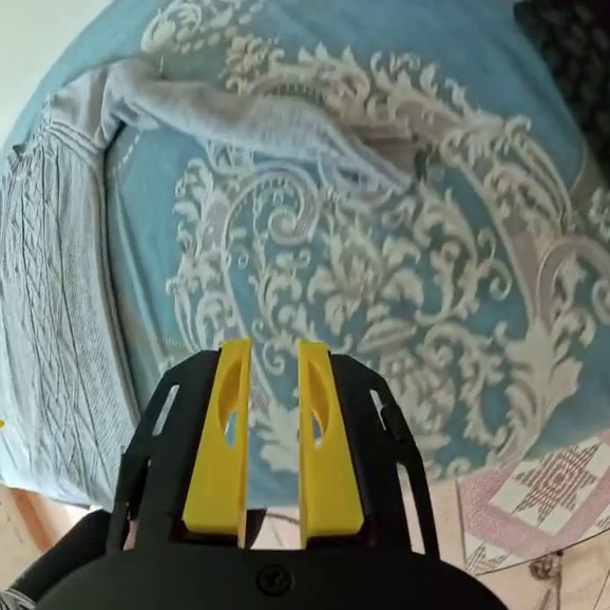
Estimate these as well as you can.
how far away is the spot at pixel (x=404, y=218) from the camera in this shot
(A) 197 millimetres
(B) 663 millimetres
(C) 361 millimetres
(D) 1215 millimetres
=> A
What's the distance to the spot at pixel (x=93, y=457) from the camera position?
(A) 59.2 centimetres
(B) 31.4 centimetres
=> B
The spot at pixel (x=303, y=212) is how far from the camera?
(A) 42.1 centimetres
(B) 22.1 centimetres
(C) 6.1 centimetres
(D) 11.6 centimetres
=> B
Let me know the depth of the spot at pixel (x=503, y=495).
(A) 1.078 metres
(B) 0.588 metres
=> B
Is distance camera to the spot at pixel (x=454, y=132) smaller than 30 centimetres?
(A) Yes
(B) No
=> A
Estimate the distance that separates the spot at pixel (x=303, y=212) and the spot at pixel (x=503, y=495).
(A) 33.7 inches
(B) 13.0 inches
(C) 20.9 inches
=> A
